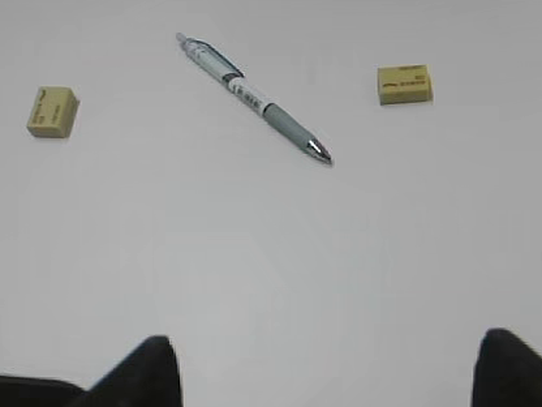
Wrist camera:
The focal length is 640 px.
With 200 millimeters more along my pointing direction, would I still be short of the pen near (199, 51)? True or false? true
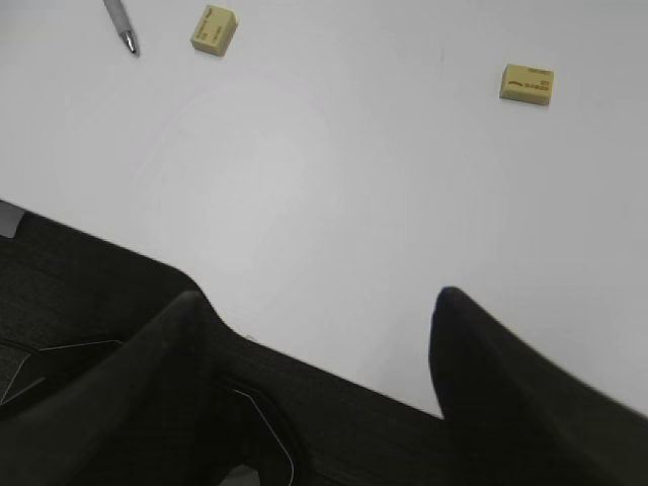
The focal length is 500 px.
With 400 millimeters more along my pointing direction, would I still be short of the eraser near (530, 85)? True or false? false
